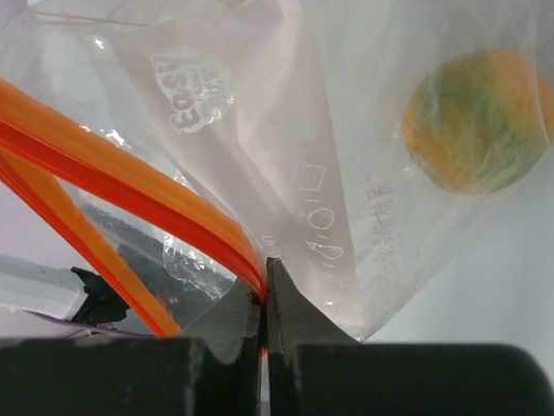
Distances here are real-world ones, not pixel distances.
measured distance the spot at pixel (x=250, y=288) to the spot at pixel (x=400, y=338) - 31.0 cm
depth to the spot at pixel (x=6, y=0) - 73.7 cm
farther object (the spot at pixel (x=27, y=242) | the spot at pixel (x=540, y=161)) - the spot at pixel (x=27, y=242)
